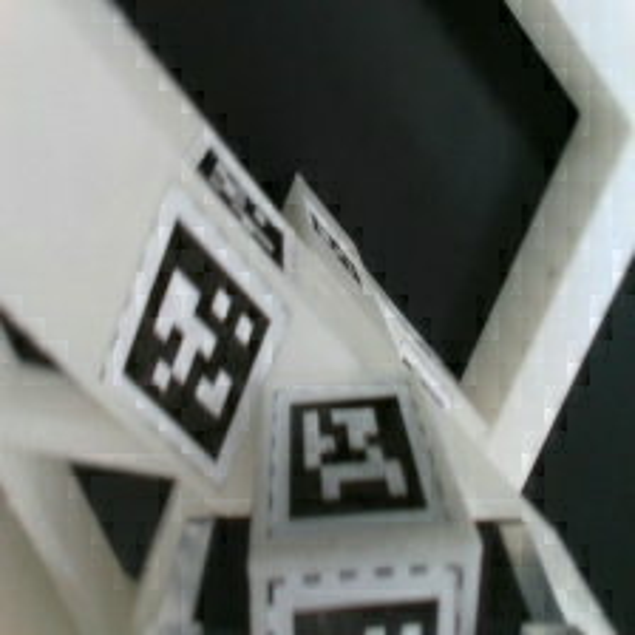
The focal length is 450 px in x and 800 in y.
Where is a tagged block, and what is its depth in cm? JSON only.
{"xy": [361, 520], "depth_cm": 6.1}
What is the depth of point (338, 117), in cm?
17.4
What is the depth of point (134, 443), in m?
0.097
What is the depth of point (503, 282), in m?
0.192
